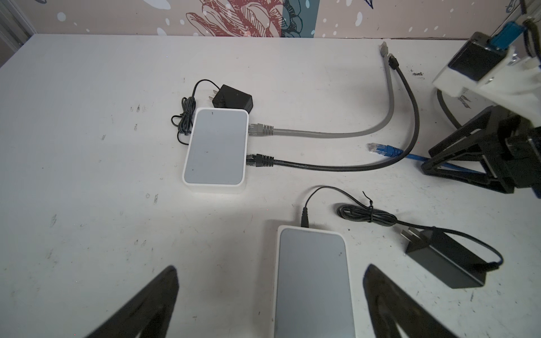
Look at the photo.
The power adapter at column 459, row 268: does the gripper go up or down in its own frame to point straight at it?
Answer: Down
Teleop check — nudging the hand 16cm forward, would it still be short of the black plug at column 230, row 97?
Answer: Yes
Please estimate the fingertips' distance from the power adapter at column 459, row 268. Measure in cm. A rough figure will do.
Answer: Roughly 19cm
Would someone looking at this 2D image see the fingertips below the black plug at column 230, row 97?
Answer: Yes
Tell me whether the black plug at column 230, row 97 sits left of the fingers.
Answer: Yes
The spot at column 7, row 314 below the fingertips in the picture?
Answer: Yes
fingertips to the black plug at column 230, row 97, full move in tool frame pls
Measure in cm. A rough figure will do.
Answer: 5cm to the left, then 4cm up, then 23cm forward
